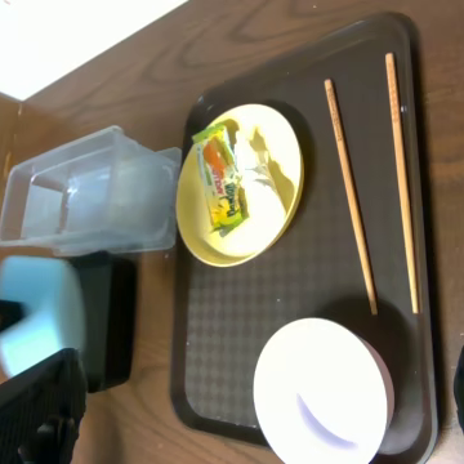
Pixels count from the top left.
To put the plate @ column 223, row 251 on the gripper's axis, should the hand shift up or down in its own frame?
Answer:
Move down.
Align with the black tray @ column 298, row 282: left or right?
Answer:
Right, as far as I can tell.
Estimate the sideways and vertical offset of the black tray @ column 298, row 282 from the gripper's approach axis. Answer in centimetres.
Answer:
Shift 3.4 cm right and 14.5 cm down.
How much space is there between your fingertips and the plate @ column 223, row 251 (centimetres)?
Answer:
My estimate: 38.4 cm.
